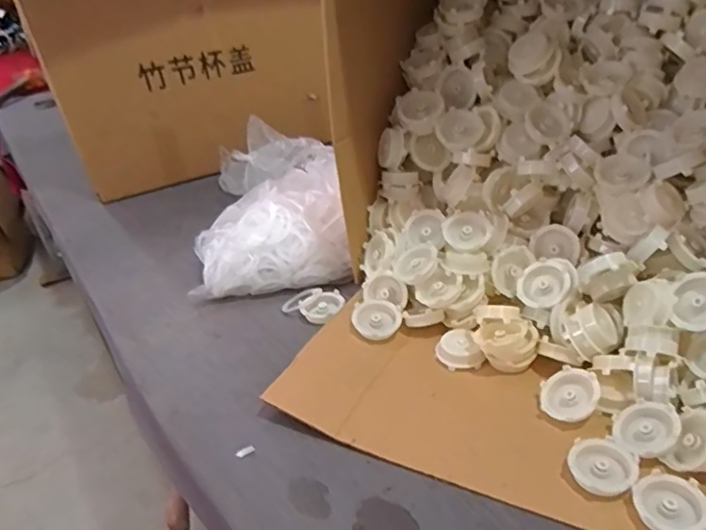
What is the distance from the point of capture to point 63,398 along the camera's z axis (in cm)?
175.8

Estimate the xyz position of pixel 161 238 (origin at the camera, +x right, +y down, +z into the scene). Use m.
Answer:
(-0.348, -0.045, 1.064)

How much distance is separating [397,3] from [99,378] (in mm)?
1561

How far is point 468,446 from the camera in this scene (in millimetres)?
543

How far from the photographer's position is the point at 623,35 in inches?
28.68

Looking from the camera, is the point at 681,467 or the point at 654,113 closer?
the point at 681,467

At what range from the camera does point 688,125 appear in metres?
0.65

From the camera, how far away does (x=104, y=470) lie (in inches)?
59.57

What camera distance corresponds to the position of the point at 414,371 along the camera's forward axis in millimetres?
643

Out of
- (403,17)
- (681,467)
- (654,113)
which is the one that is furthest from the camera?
(403,17)

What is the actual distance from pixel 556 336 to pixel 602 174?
0.20 m

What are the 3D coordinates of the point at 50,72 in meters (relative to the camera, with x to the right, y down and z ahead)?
(-0.548, -0.344, 1.100)

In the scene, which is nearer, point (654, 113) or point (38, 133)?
point (654, 113)

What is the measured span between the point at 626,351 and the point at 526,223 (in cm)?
22.7

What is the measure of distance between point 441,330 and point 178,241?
1.850 ft

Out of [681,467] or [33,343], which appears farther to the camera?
[33,343]

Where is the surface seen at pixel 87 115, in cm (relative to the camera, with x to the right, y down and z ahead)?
(-51.1, -28.2, 115.6)

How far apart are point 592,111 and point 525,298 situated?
0.26 m

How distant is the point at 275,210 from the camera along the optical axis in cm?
81.4

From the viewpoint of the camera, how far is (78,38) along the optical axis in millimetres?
1078

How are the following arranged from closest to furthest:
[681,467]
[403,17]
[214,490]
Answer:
[681,467]
[214,490]
[403,17]

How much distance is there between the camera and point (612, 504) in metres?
0.47

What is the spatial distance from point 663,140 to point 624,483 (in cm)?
39.7
